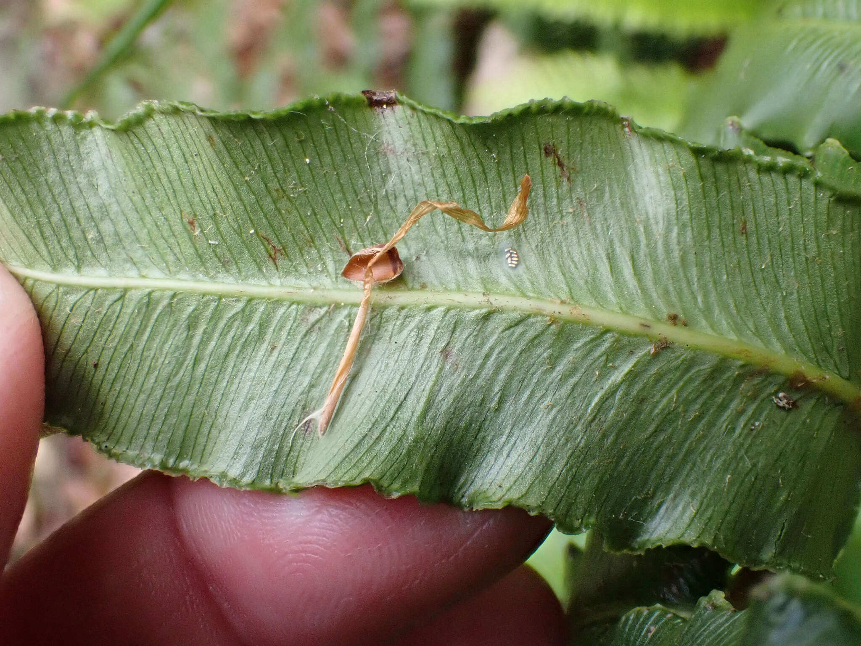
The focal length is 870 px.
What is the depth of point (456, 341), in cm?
6.8
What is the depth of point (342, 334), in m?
0.069
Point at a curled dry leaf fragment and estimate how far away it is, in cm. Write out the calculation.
Location: (389, 271)
Endpoints: (294, 431), (526, 175)
Span in pixels = √((526 − 294)² + (431 − 175)²) = 345 px
Actual span ≈ 2.7 cm
Distance = focal length × actual span / span in pixels = 870 × 2.7 / 345 = 6.8 cm
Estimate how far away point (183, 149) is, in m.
0.069
